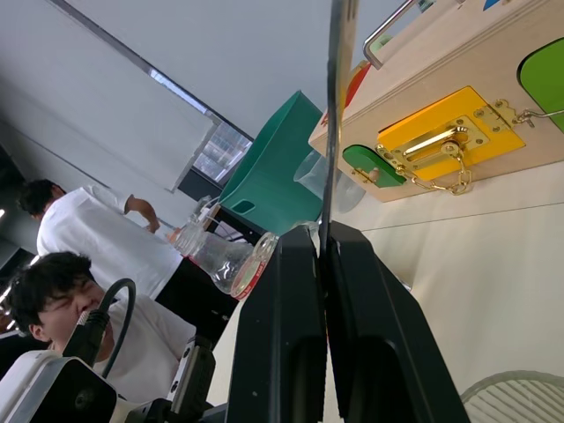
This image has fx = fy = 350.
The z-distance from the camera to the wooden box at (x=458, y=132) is 11.5 in.
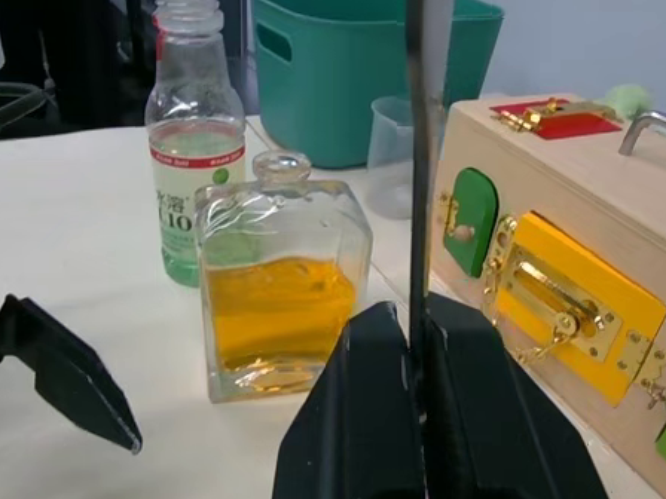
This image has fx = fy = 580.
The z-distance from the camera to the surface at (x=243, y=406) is 13.4 in.
